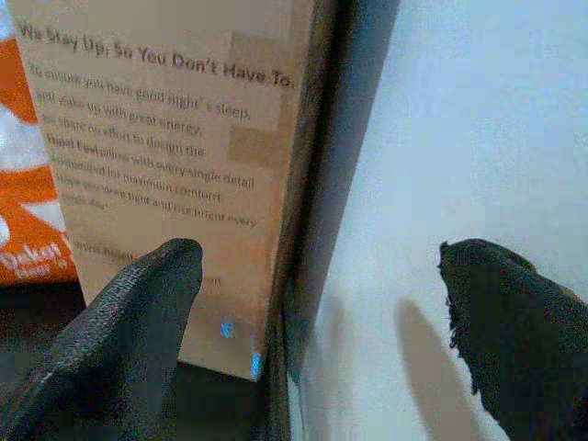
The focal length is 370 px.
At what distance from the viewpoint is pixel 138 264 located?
0.079 metres

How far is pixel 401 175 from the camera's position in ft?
0.531

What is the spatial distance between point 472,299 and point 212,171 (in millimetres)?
151

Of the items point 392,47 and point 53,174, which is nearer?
point 392,47

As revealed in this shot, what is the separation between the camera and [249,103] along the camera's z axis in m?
0.176

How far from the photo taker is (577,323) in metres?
0.063

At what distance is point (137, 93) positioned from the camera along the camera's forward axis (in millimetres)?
188

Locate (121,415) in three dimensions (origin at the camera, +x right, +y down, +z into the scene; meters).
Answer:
(-0.028, 0.033, 0.061)

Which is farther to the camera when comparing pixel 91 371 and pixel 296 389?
pixel 296 389

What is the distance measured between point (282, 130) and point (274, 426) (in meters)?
0.269

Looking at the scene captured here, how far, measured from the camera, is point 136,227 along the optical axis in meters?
0.244

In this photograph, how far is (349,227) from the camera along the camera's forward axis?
0.228 metres

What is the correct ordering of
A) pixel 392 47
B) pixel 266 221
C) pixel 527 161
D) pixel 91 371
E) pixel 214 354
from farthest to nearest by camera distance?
pixel 214 354 → pixel 266 221 → pixel 392 47 → pixel 527 161 → pixel 91 371

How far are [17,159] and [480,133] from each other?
1.066 ft

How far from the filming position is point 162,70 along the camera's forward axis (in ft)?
0.583

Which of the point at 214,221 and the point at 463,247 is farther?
the point at 214,221

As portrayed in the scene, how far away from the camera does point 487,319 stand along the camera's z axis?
82 mm

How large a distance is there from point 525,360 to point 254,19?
0.151 meters

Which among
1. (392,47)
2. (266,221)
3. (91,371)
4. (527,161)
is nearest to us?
(91,371)

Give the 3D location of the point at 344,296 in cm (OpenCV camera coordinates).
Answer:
(3.2, 5.1, 23.6)

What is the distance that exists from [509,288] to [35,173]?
1.114 ft

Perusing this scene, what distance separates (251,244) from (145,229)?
73mm

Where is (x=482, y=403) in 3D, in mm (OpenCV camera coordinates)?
(42, 42, 83)
